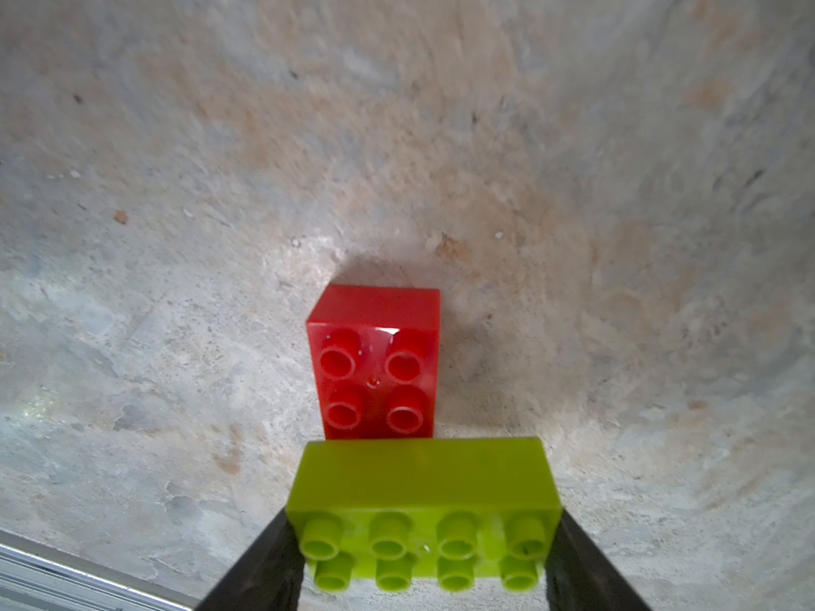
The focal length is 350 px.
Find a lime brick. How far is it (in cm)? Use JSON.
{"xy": [402, 511], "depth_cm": 7.7}
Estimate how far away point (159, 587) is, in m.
0.206
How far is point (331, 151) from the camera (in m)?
0.082
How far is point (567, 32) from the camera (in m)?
0.070
